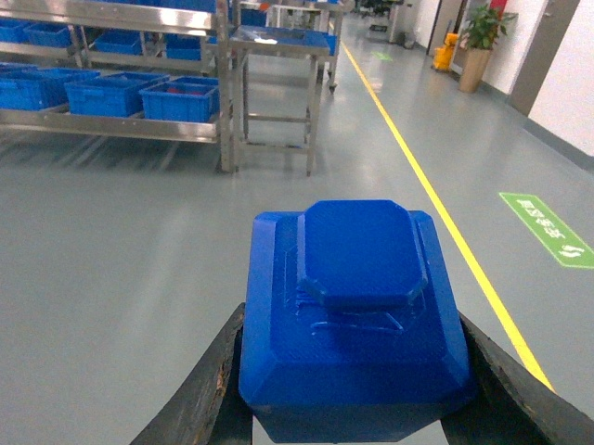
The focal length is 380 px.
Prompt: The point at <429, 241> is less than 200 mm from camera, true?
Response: yep

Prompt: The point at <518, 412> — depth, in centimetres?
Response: 6.3 cm

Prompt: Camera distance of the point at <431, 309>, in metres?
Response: 0.075 m

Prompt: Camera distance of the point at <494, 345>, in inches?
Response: 3.0 in

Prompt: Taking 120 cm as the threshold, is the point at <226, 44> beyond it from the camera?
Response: yep

